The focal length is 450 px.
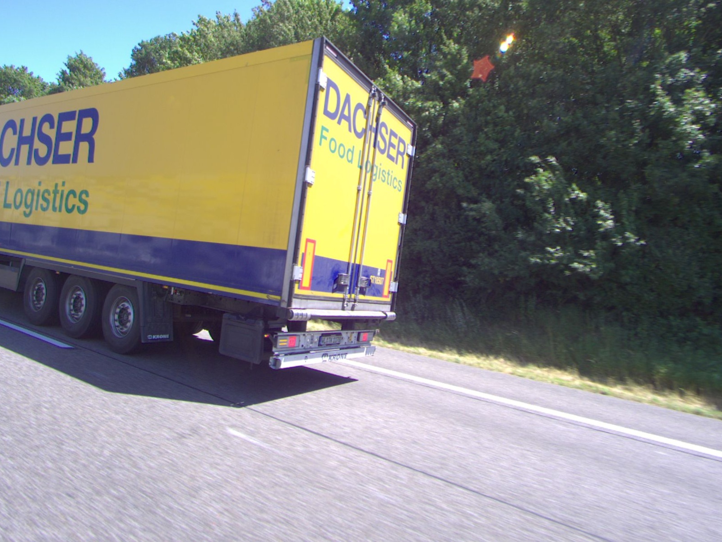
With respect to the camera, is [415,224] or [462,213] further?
[462,213]

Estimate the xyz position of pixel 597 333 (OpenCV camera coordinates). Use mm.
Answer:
(6840, 1734, 12988)

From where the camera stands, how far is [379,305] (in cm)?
484

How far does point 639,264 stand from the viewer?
41.2 ft

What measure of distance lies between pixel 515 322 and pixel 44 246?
12598 mm

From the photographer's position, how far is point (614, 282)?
13.1 meters

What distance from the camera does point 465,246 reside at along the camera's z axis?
49.9ft

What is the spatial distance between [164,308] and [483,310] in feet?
35.9

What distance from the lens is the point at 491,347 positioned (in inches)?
495

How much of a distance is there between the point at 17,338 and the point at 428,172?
21.3ft

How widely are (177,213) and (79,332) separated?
121 inches

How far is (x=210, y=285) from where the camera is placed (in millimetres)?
5426

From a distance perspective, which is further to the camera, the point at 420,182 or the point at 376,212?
the point at 420,182

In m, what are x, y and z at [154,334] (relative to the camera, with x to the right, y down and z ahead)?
(-2.88, 0.85, 6.12)

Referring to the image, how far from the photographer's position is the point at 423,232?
5.64 metres

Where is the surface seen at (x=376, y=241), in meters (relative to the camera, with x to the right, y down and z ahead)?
(0.14, -0.26, 4.19)

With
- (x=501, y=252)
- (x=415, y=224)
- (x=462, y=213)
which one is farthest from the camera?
(x=462, y=213)

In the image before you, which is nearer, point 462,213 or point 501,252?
point 501,252

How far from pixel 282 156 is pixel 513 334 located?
980 cm

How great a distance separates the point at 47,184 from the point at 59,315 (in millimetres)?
2235

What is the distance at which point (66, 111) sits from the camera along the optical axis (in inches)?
298

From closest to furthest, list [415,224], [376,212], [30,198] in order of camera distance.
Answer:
[376,212] < [415,224] < [30,198]

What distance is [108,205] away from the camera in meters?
6.71
